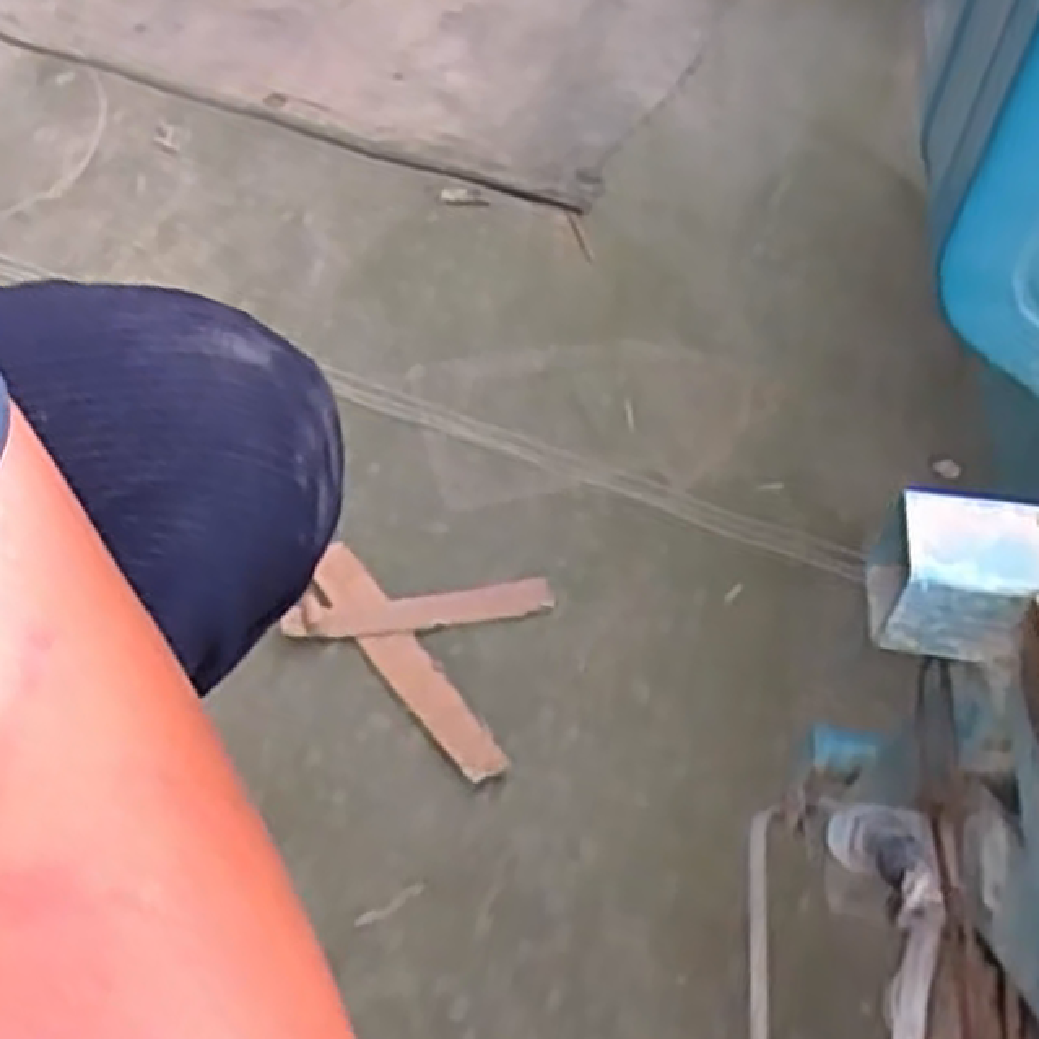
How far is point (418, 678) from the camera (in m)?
0.837
